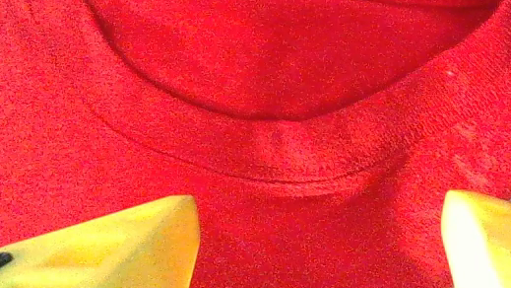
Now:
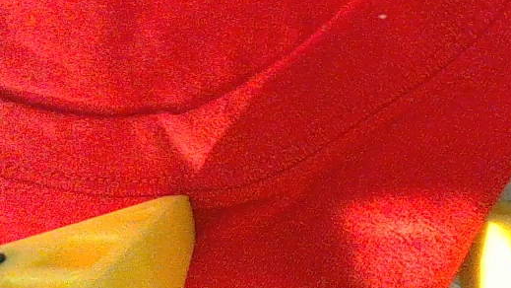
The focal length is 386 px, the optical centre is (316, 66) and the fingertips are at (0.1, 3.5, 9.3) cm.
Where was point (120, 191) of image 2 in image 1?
[239, 172]
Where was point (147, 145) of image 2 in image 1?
[265, 142]
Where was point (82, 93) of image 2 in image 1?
[231, 98]
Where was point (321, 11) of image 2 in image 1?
[411, 63]
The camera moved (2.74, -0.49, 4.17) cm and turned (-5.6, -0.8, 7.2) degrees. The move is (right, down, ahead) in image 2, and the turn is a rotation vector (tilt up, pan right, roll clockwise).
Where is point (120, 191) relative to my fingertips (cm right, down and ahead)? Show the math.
Match in image 1: (239, 172)
Lens distortion: small
Corrected for the turn = (239, 172) rotated by (5.6, 0.8, -7.2) degrees = (257, 140)
Disparity in x = 257 - 120 = 137 px
Pixels from centre = 257 - 316 = -59 px
Depth = (focal length * move right - pixels from centre * move ahead) / disparity = (386 * 2.74 - (-59) * 4.17) / 137 = (1057.64 - (-246.03)) / 137 = 1303.67 / 137 = 9.5 cm
Right of the camera = (x - centre x) * depth / focal length = (120 - 316) * 9.5 / 386 = -4.8 cm
Down from the camera = (y - centre y) * depth / focal length = (191 - 66) * 9.5 / 386 = 3.1 cm
Offset = (right, down, depth) - fingertips = (-4.8, 3.1, 9.5) - (0.1, 3.5, 9.3) = (-4.9, -0.4, 0.2) cm
Is that point where the fingertips would close? maybe
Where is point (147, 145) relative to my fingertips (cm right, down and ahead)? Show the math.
Match in image 1: (265, 142)
Lens distortion: small
Corrected for the turn = (265, 142) rotated by (5.6, 0.8, -7.2) degrees = (279, 109)
Disparity in x = 279 - 147 = 132 px
Pixels from centre = 279 - 316 = -37 px
Depth = (focal length * move right - pixels from centre * move ahead) / disparity = (386 * 2.74 - (-37) * 4.17) / 132 = (1057.64 - (-154.29)) / 132 = 1211.93 / 132 = 9.2 cm
Right of the camera = (x - centre x) * depth / focal length = (147 - 316) * 9.2 / 386 = -4.0 cm
Down from the camera = (y - centre y) * depth / focal length = (145 - 66) * 9.2 / 386 = 1.9 cm
Offset = (right, down, depth) - fingertips = (-4.0, 1.9, 9.2) - (0.1, 3.5, 9.3) = (-4.1, -1.6, -0.1) cm
Is that point where the fingertips would close? maybe
